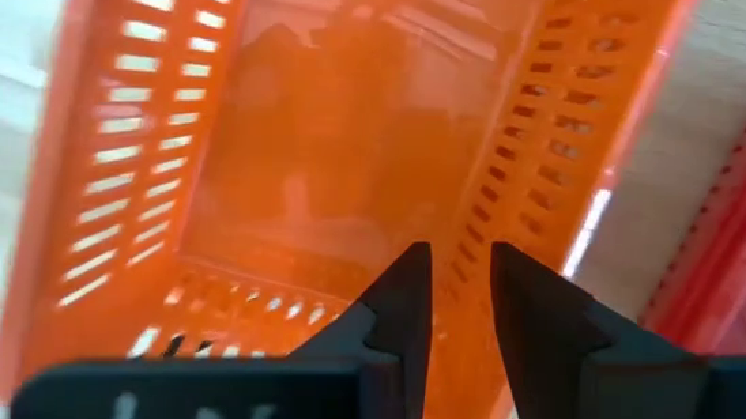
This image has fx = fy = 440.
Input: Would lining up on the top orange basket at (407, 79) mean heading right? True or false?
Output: false
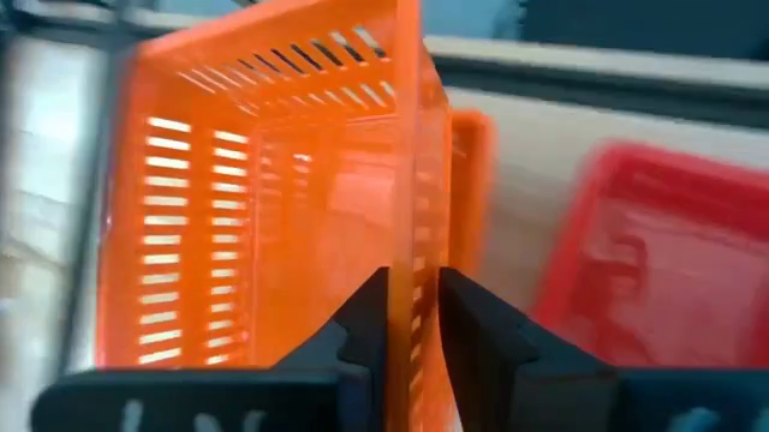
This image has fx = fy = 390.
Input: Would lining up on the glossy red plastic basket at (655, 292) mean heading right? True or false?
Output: true
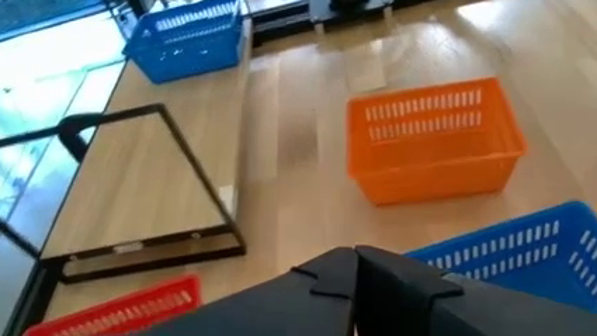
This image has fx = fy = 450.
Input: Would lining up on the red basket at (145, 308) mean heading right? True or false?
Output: false
